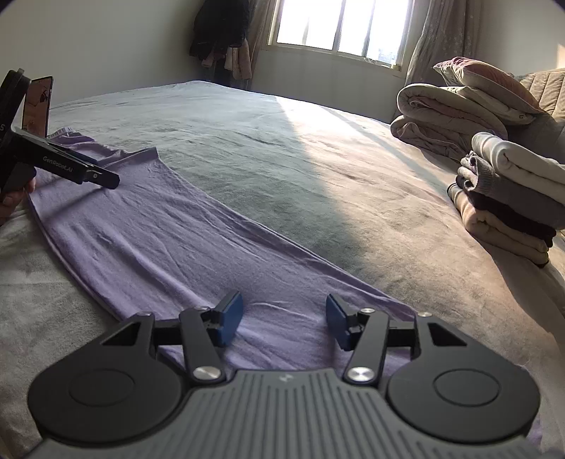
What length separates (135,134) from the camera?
1.427ft

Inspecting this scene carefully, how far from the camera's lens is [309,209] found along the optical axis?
0.915ft

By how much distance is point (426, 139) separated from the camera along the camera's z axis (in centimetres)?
86.3

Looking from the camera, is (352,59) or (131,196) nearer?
(131,196)

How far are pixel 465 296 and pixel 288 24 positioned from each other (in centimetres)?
300.0

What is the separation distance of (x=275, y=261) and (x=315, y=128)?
61.5cm

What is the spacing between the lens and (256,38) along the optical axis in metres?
2.15

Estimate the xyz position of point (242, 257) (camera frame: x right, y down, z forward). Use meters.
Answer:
(-0.031, 0.017, 0.193)

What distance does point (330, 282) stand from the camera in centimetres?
18.3

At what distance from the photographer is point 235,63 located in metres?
2.20

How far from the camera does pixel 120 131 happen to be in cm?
45.3

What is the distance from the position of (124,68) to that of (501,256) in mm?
2456

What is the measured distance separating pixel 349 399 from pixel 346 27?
295.2cm

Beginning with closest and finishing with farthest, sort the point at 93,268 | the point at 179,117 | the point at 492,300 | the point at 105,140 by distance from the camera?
1. the point at 93,268
2. the point at 492,300
3. the point at 105,140
4. the point at 179,117

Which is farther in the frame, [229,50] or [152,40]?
[229,50]

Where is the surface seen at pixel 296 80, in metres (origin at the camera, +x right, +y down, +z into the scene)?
(0.123, -1.544, 2.314)

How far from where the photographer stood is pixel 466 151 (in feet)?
2.70

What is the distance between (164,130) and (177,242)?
15.80 inches

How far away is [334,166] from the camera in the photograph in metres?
0.43

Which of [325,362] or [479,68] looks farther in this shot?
[479,68]

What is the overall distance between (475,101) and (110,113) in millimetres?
1299

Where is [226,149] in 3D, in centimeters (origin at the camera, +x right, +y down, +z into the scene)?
(-9.5, -14.2, 41.8)

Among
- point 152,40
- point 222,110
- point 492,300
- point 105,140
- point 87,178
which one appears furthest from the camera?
point 152,40
